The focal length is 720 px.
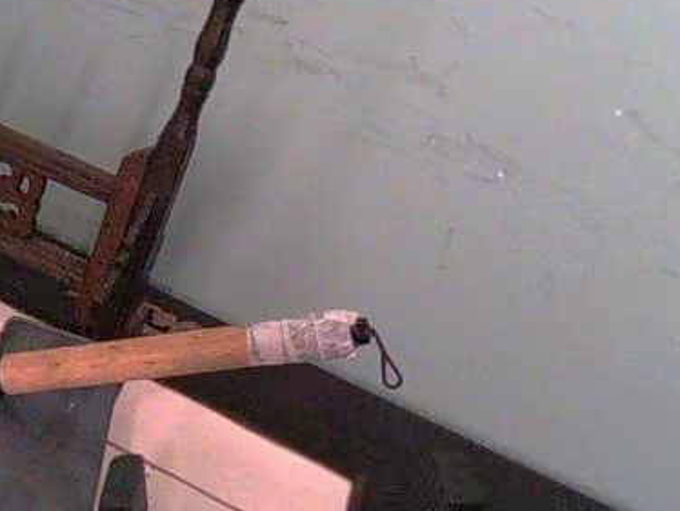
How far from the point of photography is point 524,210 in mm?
401

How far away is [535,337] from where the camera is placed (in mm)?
427

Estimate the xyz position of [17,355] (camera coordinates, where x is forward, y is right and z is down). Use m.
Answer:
(0.218, -0.103, 0.032)

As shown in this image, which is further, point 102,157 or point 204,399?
point 102,157

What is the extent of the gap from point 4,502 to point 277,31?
0.909 feet

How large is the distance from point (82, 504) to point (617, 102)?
31.0 cm

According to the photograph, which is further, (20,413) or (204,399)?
(204,399)

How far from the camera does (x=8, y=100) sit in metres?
0.428

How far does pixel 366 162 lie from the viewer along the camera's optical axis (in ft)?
1.330

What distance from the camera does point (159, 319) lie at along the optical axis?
41.5 cm

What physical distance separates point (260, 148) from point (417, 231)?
10.1 centimetres

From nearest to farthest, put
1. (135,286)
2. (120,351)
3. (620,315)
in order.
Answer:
(120,351), (135,286), (620,315)

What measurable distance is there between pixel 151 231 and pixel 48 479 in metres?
0.124

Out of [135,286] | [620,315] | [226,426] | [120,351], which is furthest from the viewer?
[620,315]

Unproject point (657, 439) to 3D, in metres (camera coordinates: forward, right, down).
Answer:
(0.437, 0.182, 0.106)

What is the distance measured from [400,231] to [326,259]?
0.047 meters

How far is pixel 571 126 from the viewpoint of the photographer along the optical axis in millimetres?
381

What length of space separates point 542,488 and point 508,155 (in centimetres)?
19.7

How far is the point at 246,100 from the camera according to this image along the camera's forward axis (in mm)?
403

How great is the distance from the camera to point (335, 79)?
39.1cm

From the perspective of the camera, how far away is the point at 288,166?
1.356ft

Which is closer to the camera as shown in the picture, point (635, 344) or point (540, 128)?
point (540, 128)

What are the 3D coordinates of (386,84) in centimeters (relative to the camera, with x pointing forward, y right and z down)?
(38.8, 2.4, -9.2)
